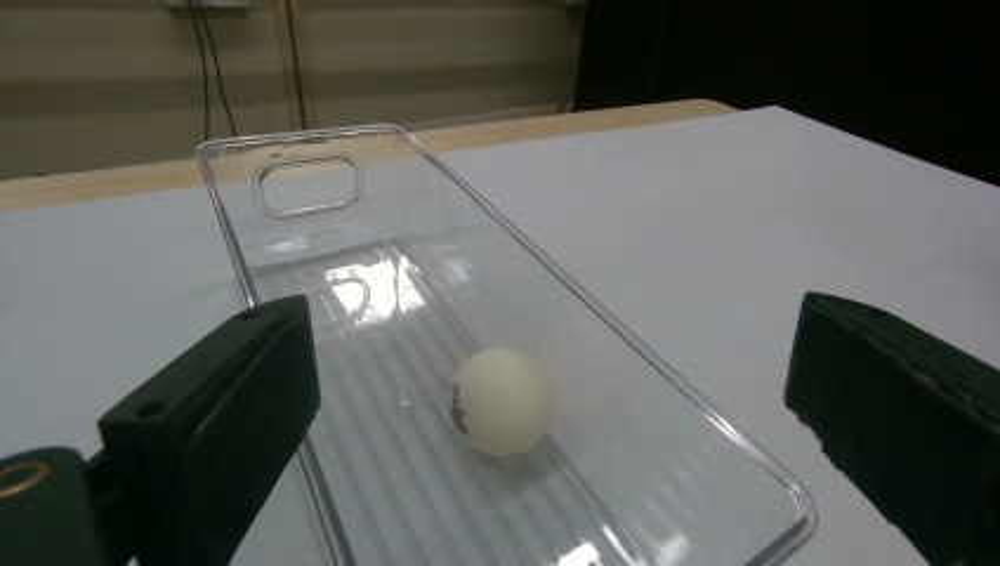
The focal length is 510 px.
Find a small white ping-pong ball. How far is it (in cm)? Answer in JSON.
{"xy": [501, 387], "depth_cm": 18.3}
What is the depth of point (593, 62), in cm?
141.1
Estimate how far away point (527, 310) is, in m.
0.215
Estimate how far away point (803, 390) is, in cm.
8.1
